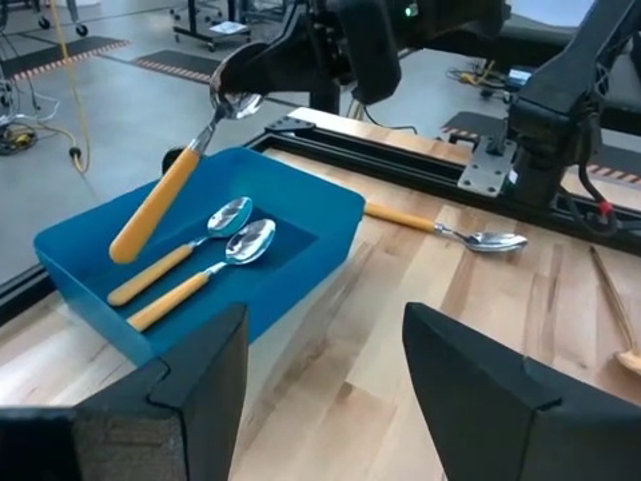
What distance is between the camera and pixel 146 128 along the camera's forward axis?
106.14 inches

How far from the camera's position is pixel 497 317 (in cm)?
41.0

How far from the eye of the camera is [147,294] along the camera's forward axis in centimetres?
39.1

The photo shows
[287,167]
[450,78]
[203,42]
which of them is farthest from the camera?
[203,42]

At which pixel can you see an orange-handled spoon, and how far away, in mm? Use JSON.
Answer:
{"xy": [163, 202], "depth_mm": 295}

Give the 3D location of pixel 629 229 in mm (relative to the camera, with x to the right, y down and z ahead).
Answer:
(345, -13, 508)

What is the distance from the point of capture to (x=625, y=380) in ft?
1.200

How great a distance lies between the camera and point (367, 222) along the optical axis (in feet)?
1.706

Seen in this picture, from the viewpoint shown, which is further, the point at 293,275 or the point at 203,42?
the point at 203,42

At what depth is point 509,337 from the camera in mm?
392

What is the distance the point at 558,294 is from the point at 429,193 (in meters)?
0.203

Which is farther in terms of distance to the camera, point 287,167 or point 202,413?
point 287,167

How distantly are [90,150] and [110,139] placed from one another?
0.170 meters

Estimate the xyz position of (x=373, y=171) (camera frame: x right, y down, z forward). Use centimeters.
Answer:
(7.1, -9.5, 60.6)

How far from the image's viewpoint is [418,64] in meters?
4.084

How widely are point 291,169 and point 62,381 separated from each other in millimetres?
293

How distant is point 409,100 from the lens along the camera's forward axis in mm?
3375

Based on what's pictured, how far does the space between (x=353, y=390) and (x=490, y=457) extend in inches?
10.74
